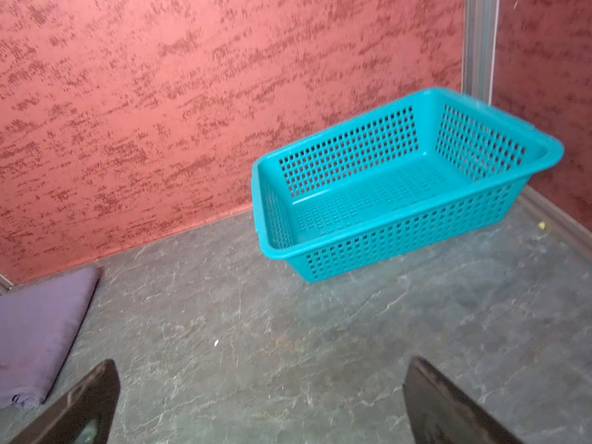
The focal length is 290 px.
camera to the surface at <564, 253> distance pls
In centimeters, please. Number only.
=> 38.1
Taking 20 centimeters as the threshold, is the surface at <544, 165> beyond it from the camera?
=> Yes
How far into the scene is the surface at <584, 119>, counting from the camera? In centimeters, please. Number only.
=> 39.9
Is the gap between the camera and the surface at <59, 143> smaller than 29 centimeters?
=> No
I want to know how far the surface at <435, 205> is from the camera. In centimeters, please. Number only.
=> 34.5
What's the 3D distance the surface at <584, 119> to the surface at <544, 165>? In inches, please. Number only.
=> 5.0
